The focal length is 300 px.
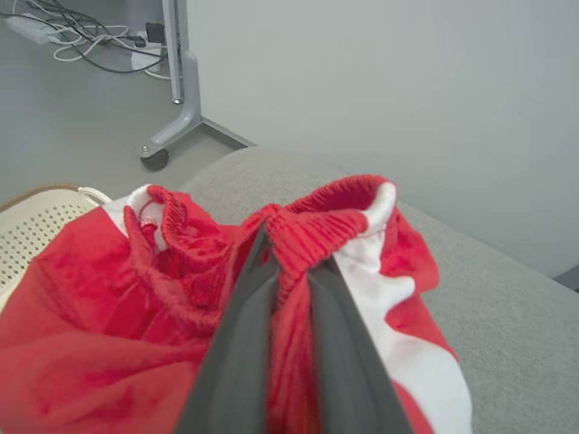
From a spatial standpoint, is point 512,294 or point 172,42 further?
point 172,42

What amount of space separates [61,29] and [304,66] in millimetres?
1143

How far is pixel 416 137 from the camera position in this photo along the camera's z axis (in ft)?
1.773

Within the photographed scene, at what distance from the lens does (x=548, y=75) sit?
382mm

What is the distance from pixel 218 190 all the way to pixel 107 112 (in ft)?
2.642

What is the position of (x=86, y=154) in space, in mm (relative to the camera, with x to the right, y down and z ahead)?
(-547, -170, 794)

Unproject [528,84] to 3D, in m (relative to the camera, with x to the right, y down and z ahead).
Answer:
(0.347, -0.192, 0.401)

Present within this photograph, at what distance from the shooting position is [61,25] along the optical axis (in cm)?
112.9

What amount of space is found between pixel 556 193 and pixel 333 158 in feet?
1.358

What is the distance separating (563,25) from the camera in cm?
34.1

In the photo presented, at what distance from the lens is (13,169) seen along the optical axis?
28.85 inches

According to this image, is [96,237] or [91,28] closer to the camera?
[96,237]

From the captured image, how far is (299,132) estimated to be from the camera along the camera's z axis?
0.676 meters

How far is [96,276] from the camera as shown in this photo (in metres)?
0.223

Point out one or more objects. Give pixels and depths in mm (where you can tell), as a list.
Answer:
- wheeled metal leg (188, 115): 808 mm
- garment (166, 302)

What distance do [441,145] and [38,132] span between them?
102.8cm

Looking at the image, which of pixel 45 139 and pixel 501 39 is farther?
pixel 45 139

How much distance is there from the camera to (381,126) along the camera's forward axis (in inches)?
22.17
